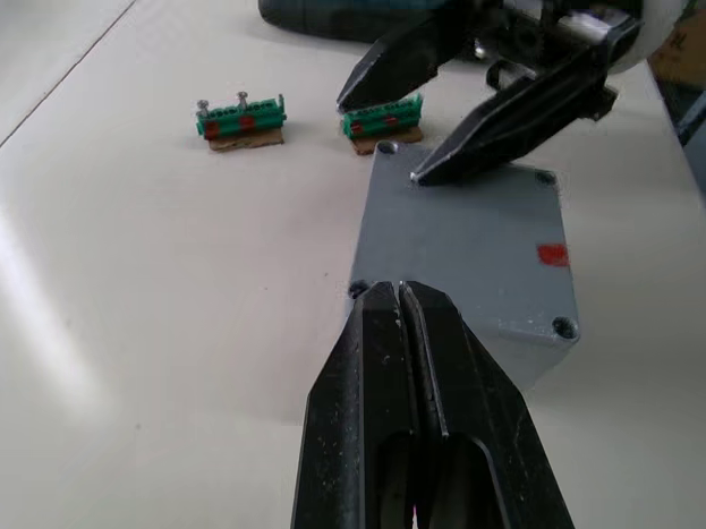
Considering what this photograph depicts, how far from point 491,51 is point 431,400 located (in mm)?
181

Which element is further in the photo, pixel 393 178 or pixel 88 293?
pixel 88 293

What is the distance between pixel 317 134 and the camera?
26.2cm

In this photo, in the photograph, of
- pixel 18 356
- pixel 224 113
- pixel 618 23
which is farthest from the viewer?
pixel 224 113

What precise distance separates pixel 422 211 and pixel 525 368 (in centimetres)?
6.2

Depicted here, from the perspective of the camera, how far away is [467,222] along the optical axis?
0.15 m

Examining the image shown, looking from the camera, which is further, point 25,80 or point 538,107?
point 25,80

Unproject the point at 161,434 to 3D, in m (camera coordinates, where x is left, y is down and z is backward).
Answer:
(0.070, 0.062, -0.162)

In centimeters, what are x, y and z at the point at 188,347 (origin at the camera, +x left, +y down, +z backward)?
(6.7, 3.4, -18.1)

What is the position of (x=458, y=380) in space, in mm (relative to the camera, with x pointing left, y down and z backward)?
(-15, 17, -64)

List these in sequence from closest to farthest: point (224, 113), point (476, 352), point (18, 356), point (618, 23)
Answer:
1. point (476, 352)
2. point (618, 23)
3. point (18, 356)
4. point (224, 113)

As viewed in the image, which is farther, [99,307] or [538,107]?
[99,307]

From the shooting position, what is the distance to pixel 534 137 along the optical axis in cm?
16.0

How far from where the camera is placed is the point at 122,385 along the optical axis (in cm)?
17.1

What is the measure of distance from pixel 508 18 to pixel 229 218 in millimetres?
152

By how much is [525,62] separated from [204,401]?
0.612ft

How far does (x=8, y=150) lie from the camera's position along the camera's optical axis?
24.1cm

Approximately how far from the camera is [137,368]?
0.575ft

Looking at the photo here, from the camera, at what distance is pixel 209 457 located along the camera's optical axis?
0.16 metres

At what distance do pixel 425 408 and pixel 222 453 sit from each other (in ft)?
0.40

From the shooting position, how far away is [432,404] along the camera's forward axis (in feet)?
0.20

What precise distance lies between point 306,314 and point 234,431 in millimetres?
55

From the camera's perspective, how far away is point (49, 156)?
9.41 inches
